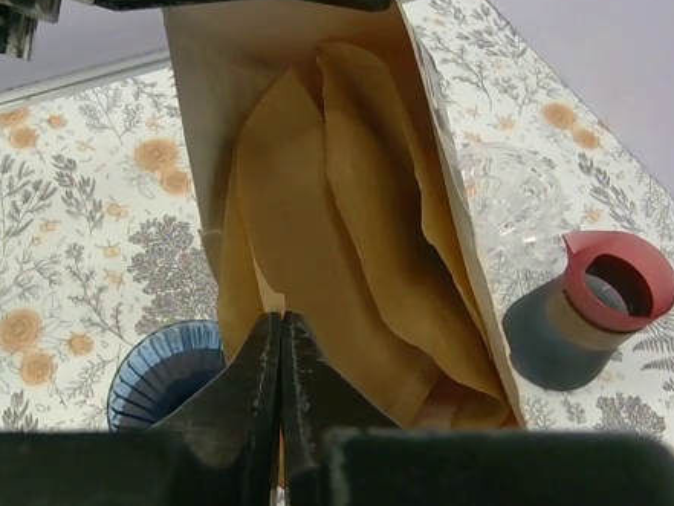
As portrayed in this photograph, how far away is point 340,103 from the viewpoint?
180 mm

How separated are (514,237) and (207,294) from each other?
0.304 m

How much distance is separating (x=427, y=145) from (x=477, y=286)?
1.60 inches

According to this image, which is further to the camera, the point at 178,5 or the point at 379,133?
the point at 379,133

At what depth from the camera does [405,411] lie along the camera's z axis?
0.176m

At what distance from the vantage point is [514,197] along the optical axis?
0.631 meters

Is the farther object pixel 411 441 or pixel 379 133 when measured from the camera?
pixel 379 133

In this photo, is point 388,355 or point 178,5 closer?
point 178,5

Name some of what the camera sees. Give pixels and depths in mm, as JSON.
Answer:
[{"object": "brown coffee filter", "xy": [326, 231], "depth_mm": 175}, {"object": "filter packet", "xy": [194, 77], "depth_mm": 171}]

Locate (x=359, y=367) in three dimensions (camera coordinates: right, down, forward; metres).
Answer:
(0.006, 0.033, 0.175)

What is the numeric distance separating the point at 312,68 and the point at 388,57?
0.025 metres

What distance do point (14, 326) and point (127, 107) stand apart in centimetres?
26.8

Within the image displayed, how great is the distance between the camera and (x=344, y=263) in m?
0.173

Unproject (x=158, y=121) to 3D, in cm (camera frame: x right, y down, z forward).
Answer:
(-19.3, -14.1, 62.9)

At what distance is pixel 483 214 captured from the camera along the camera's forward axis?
61.6 centimetres

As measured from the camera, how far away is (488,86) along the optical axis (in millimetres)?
713

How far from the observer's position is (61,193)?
569 mm

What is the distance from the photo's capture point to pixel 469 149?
0.660m
